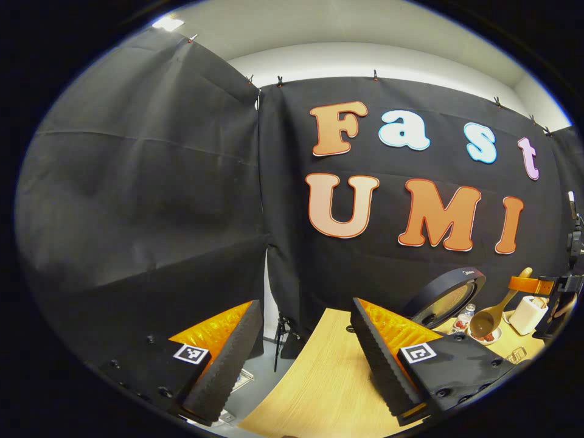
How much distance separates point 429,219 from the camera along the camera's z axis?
2.136 feet

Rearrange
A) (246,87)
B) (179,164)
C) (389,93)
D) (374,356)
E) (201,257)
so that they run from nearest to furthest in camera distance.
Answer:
(374,356) < (179,164) < (201,257) < (389,93) < (246,87)

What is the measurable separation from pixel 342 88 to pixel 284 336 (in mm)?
1759

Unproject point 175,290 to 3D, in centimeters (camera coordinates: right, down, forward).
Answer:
(-36.0, 24.5, 48.1)

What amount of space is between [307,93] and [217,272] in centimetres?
106.2

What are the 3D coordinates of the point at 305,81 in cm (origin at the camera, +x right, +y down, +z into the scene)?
(6.2, -86.9, 82.6)

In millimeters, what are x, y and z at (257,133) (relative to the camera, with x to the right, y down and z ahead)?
(-191, -522, 945)

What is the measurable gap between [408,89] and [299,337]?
1771mm

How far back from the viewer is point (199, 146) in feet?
1.93

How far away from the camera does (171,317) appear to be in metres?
0.45

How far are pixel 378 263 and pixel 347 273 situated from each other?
164 mm

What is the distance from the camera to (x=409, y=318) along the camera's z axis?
28.8cm

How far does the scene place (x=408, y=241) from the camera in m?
0.70

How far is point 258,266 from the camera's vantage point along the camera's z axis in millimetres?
951

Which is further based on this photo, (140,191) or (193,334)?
(140,191)

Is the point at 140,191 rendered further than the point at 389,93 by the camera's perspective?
No

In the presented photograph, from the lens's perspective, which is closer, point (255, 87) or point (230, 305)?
point (230, 305)

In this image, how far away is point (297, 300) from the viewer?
3.519 feet

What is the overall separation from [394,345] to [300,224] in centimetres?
92.3

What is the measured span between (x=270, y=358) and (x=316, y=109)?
5.878 ft

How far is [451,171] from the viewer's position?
589 millimetres

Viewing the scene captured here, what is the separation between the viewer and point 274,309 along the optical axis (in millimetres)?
1080

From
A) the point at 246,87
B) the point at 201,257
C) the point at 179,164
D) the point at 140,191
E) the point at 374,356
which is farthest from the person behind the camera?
the point at 246,87
